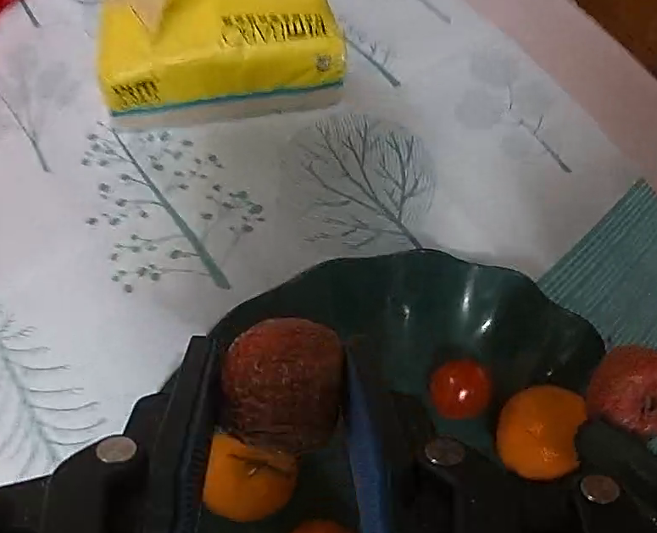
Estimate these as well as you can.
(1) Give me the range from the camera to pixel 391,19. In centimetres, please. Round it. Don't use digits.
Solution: thirty-four centimetres
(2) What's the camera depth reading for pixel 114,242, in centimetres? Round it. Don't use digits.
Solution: twenty-five centimetres
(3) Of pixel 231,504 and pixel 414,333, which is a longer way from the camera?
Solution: pixel 414,333
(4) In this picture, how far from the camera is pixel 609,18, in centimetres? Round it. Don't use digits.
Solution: one hundred forty-one centimetres
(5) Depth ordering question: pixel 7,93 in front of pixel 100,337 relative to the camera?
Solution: no
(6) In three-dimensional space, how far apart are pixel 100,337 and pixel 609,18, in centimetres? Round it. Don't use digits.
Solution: one hundred eighty centimetres
